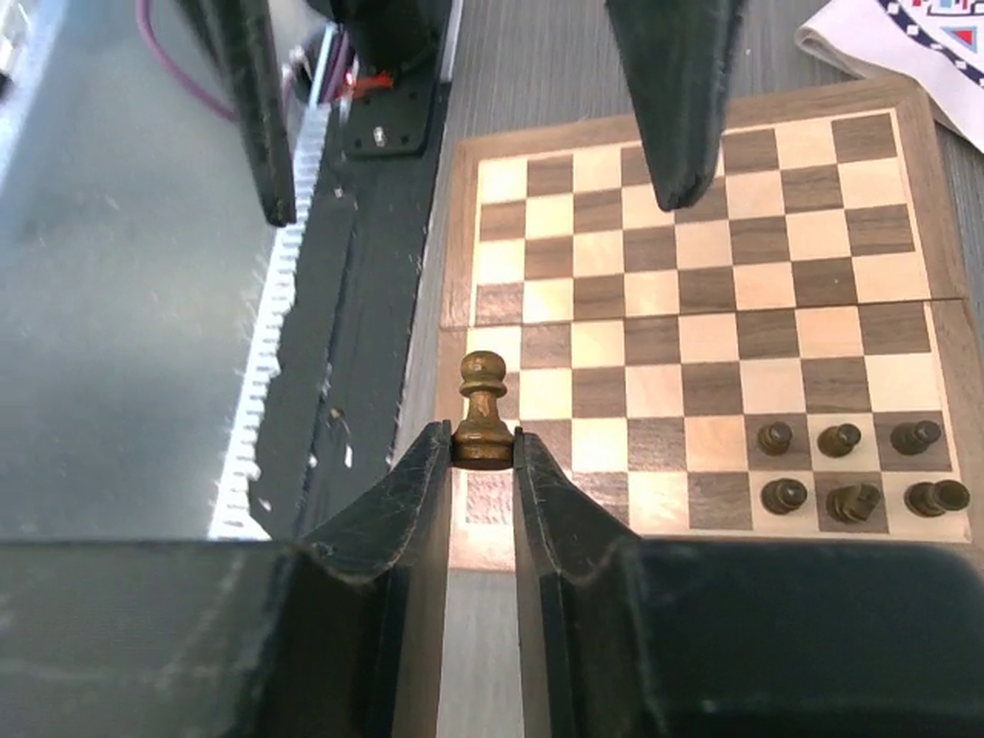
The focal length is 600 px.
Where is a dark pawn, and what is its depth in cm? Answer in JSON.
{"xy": [910, 437], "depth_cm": 28.0}
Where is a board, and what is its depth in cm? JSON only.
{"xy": [797, 300], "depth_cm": 32.6}
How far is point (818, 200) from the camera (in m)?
0.34
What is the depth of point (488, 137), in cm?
41.5
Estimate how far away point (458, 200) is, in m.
0.41
